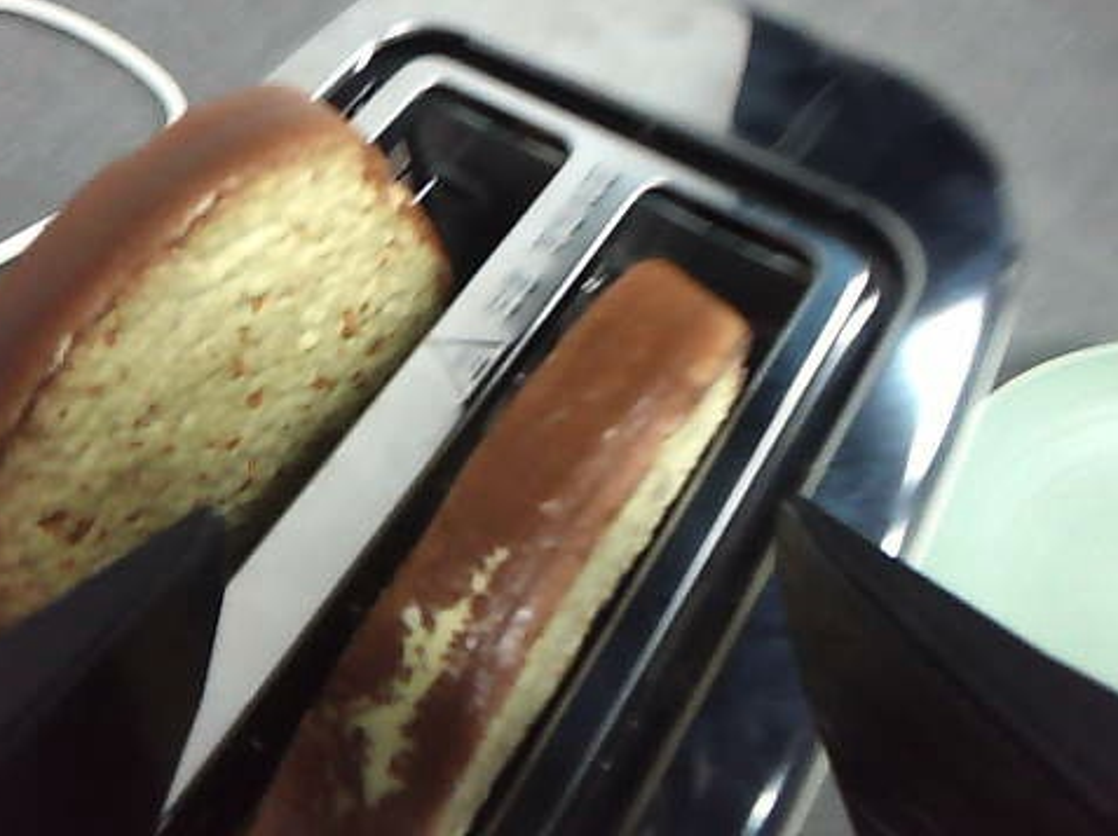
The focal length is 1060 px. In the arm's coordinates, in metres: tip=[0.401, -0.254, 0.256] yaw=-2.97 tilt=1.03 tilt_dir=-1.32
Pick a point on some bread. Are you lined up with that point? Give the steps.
Bread: pixel (219, 298)
Where the gripper would land, going straight down: (519, 551)
Error right in the picture ≈ -0.047 m
Error up in the picture ≈ 0.046 m
Picture right, in the arm's axes = (cos(yaw), sin(yaw)) = (cos(-2.97), sin(-2.97)) = (-0.985, -0.171)
Picture up, in the arm's axes = (-sin(yaw), cos(yaw)) = (0.171, -0.985)
Move = error right * picture right + error up * picture up = -0.047 * (-0.985, -0.171) + 0.046 * (0.171, -0.985) = (0.054, -0.037) m
Goal = tip + move = (0.401, -0.254) + (0.054, -0.037) = (0.455, -0.291) m
Distance to move = sqrt(0.054^2 + (-0.037)^2) = 0.065 m
Lined up (within 0.02 m)? 0.065 >= 0.02, so no
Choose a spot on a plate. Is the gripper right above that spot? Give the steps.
Plate: pixel (1084, 521)
Where the gripper would land, going straight down: (519, 551)
Error right in the picture ≈ 0.158 m
Error up in the picture ≈ 0.099 m
Picture right, in the arm's axes = (cos(yaw), sin(yaw)) = (cos(-2.97), sin(-2.97)) = (-0.985, -0.171)
Picture up, in the arm's axes = (-sin(yaw), cos(yaw)) = (0.171, -0.985)
Move = error right * picture right + error up * picture up = 0.158 * (-0.985, -0.171) + 0.099 * (0.171, -0.985) = (-0.139, -0.125) m
Goal = tip + move = (0.401, -0.254) + (-0.139, -0.125) = (0.262, -0.379) m
Distance to move = sqrt((-0.139)^2 + (-0.125)^2) = 0.187 m
Lined up (within 0.02 m)? 0.187 >= 0.02, so no
